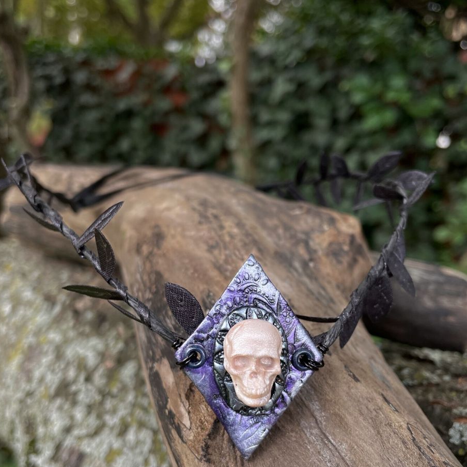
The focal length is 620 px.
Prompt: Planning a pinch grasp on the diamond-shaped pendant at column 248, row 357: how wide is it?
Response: 4.9 cm

